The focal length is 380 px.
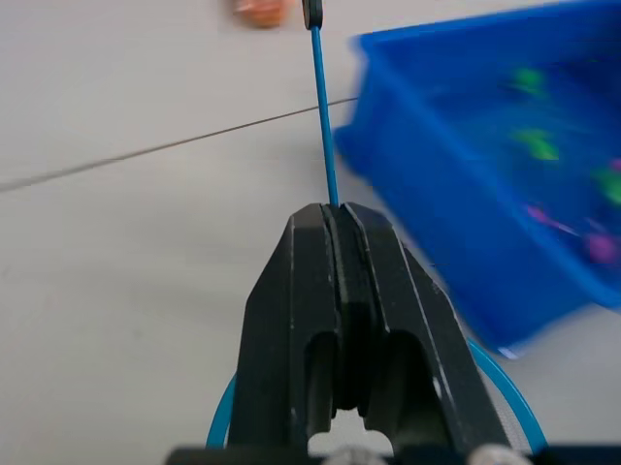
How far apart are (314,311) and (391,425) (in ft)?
0.082

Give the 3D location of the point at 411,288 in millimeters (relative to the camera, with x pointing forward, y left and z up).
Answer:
(63, -17, -9)

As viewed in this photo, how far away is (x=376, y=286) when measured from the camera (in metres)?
0.061

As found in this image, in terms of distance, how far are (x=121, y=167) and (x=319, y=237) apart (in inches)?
8.69

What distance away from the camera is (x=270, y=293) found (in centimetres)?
6.3

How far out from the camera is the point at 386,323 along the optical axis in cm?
5.7

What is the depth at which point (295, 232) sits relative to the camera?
0.071 meters

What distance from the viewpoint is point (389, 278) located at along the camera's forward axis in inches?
2.49

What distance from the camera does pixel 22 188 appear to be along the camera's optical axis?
9.09 inches

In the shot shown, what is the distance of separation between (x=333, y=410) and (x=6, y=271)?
0.216 m

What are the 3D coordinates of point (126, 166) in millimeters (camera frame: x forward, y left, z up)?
(248, 120, 44)

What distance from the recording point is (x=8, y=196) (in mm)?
227

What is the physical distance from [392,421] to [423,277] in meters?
0.025

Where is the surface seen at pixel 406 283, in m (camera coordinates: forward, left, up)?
(0.063, -0.017, -0.009)

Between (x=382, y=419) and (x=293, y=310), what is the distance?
2.6 cm

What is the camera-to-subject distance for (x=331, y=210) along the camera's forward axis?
0.080 meters

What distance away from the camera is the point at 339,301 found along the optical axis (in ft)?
0.198
